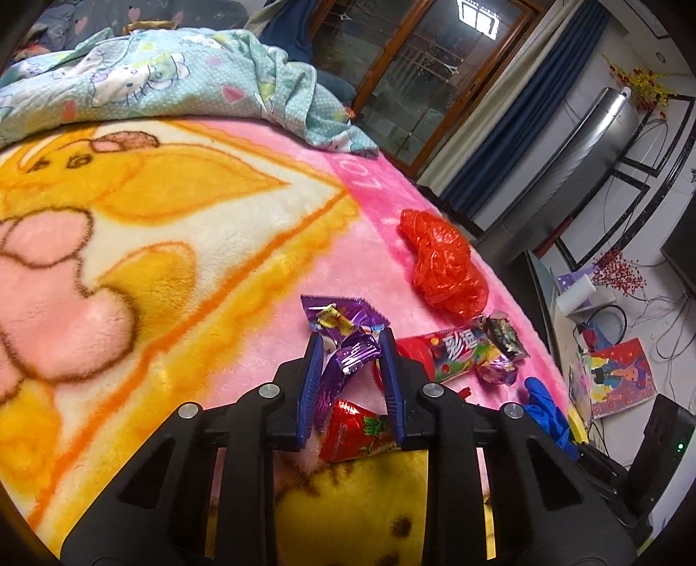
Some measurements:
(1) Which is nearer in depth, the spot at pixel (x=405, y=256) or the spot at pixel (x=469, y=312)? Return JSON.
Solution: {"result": "spot at pixel (x=469, y=312)"}
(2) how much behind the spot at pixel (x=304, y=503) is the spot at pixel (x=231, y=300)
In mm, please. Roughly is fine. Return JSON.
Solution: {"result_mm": 49}
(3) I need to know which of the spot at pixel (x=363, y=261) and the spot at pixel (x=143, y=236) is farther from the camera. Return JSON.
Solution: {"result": "spot at pixel (x=363, y=261)"}
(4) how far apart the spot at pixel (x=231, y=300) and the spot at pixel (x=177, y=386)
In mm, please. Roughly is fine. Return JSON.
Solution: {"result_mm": 55}
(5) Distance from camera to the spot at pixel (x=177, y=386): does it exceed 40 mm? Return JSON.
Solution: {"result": true}
